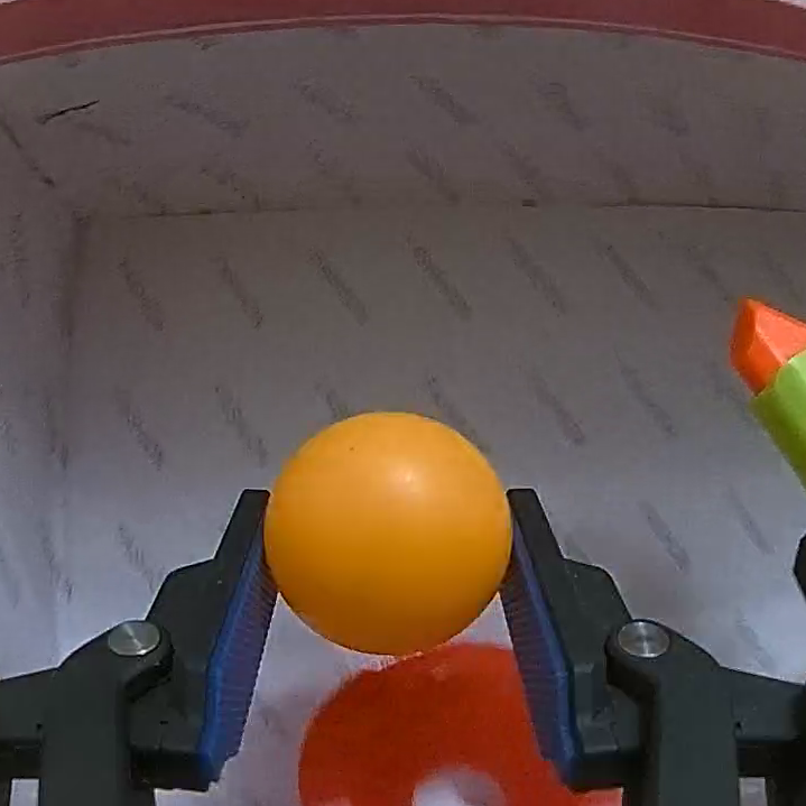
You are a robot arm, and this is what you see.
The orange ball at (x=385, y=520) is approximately 3.7 centimetres in width.
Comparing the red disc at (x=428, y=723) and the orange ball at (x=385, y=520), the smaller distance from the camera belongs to the orange ball.
